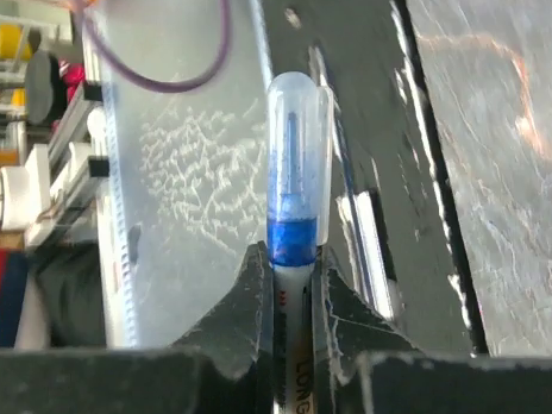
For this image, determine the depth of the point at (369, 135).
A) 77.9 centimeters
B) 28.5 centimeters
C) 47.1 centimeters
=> B
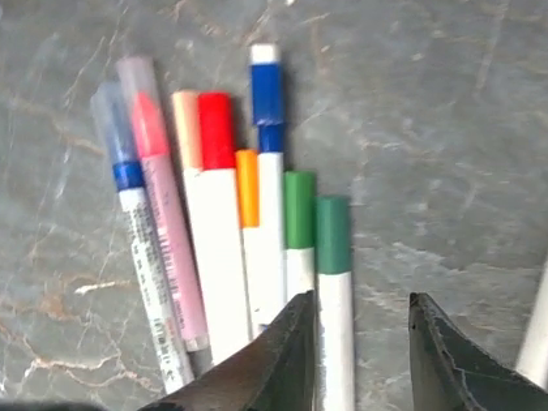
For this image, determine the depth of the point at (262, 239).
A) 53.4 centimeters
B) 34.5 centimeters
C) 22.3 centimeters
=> C
